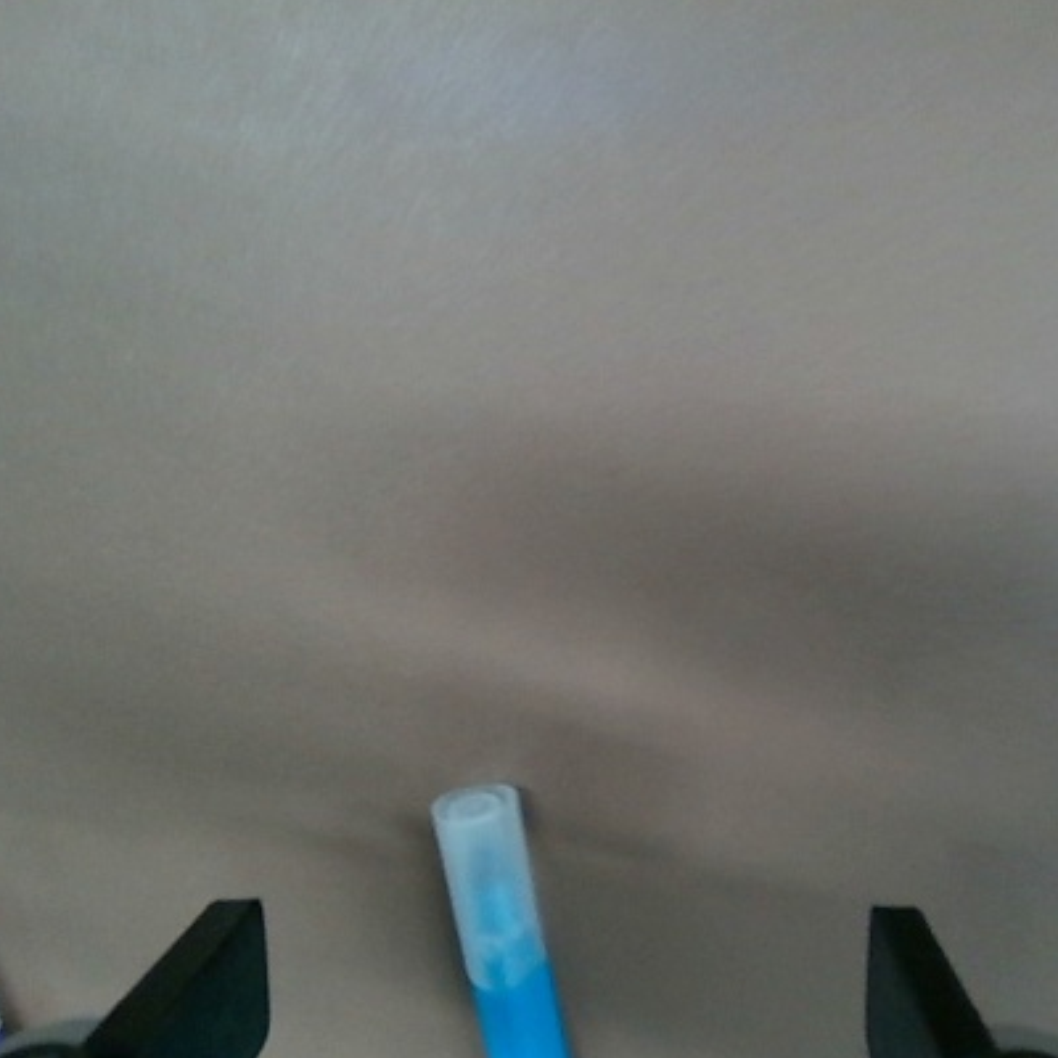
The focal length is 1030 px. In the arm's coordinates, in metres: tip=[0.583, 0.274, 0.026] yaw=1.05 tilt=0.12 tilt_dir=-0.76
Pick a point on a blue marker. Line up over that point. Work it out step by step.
Blue marker: at (477, 821)
Spot straight below the gripper: (591, 837)
Error right in the picture ≈ -0.021 m
Error up in the picture ≈ 0.006 m
Picture right, in the arm's axes = (cos(yaw), sin(yaw)) = (cos(1.05), sin(1.05)) = (0.498, 0.867)
Picture up, in the arm's axes = (-sin(yaw), cos(yaw)) = (-0.867, 0.498)
Move = error right × picture right + error up × picture up = -0.021 × (0.498, 0.867) + 0.006 × (-0.867, 0.498) = (-0.016, -0.015) m
New position = tip + move = (0.583, 0.274) + (-0.016, -0.015) = (0.567, 0.259) m
Length of the move = √((-0.016)² + (-0.015)²) = 0.022 m
Lined up to begin with (within 0.02 m)? 0.022 ≥ 0.02, so no
